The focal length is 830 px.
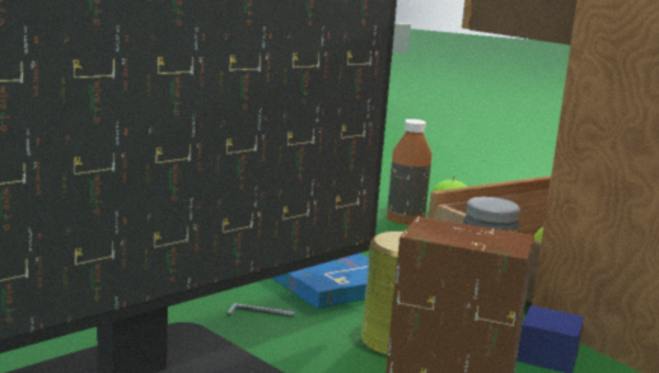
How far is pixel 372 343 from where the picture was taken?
0.821 m

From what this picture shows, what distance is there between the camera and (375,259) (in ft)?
2.635

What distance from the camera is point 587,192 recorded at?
2.818 feet

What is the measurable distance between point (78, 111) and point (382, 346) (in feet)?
1.242

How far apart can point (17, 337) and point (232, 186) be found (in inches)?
8.61

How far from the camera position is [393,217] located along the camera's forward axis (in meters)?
1.252

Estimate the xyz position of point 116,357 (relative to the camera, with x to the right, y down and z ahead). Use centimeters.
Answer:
(-18.0, 14.4, 69.6)

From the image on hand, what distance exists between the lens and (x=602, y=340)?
0.861 metres

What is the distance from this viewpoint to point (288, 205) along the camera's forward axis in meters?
0.786

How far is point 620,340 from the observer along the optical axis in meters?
0.843

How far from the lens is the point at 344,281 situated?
3.108ft

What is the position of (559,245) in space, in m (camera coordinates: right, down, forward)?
(0.246, 0.063, 0.894)
